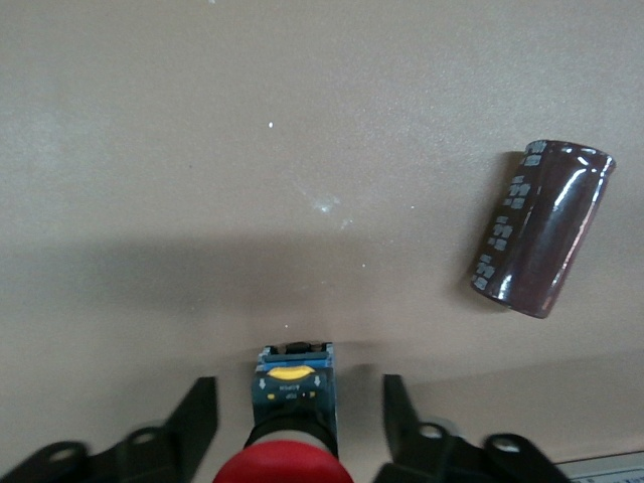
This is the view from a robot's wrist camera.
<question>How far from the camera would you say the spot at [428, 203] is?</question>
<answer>It's roughly 0.157 m from the lens.</answer>
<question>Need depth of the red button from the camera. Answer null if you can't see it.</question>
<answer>Maybe 0.102 m.</answer>
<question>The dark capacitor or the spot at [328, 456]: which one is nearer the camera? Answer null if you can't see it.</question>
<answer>The spot at [328, 456], it seems.</answer>
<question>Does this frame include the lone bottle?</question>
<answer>No</answer>
